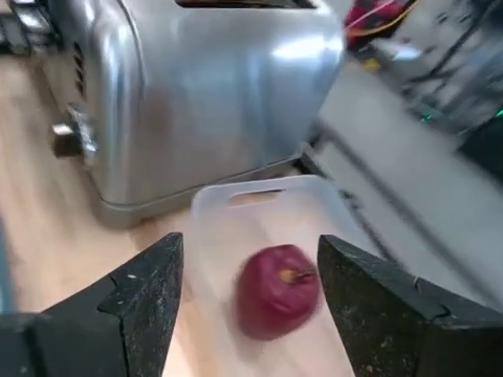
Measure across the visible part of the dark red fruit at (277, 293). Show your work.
True size ≈ 6.7 cm
Edge pixels: (277, 246), (277, 337)
Size in the image = 337 - 246 = 91 px
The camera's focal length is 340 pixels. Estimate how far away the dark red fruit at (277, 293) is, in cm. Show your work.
Depth = focal length · true size / size in the image = 340 · 6.7 / 91 = 25.0 cm
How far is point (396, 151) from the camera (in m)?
1.994
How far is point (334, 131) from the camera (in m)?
2.018
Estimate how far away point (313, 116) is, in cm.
35.8
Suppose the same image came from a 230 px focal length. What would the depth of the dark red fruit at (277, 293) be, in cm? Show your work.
Depth = focal length · true size / size in the image = 230 · 6.7 / 91 = 16.9 cm
